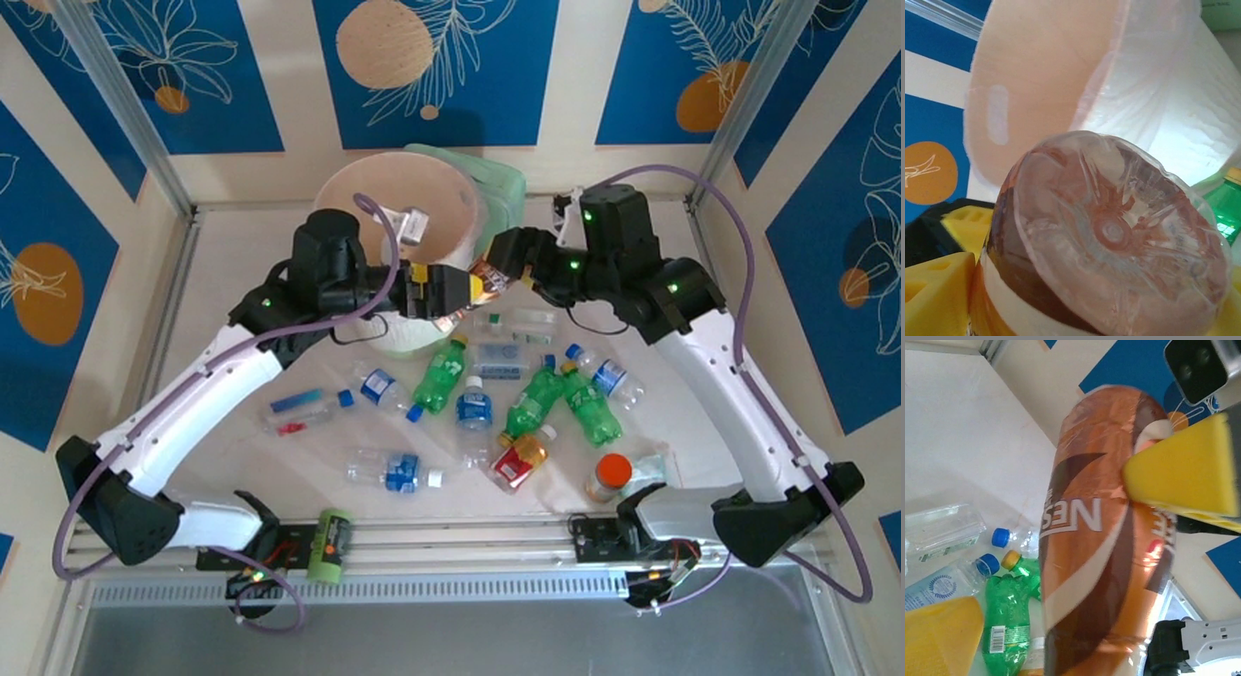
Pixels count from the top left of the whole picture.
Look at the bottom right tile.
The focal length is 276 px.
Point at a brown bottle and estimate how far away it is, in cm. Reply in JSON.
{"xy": [1099, 551], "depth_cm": 10.1}
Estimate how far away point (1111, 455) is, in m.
0.113
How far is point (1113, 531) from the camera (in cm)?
10.2
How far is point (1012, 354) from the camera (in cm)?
71.9
